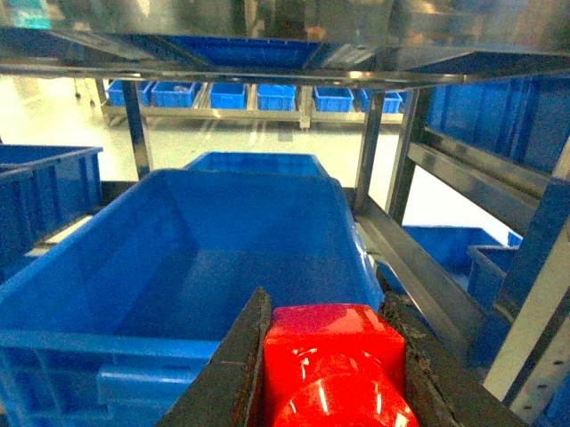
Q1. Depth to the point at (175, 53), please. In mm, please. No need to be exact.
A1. 469mm

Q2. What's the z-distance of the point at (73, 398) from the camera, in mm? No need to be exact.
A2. 267mm

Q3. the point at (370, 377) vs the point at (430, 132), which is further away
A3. the point at (430, 132)

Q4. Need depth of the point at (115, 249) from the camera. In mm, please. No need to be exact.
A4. 467mm

